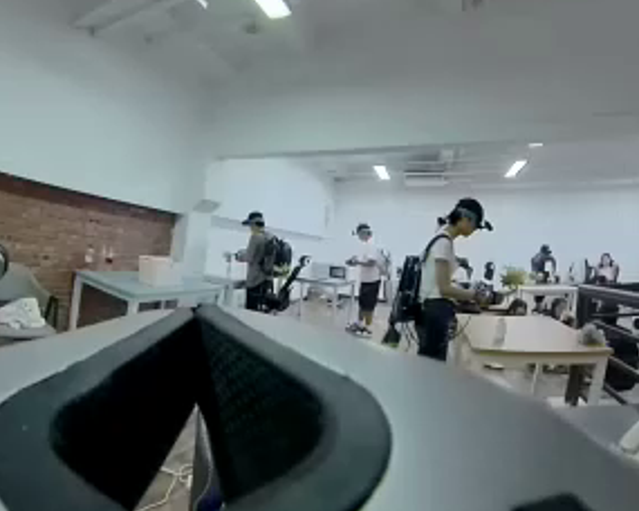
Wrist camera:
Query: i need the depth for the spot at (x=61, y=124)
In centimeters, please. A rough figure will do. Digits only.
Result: 191
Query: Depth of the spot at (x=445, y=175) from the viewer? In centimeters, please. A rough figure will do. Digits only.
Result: 627
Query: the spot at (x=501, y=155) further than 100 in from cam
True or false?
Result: True
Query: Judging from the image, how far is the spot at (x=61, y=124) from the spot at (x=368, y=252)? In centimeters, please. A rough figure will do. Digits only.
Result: 441
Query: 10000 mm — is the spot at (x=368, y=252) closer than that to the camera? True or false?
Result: True
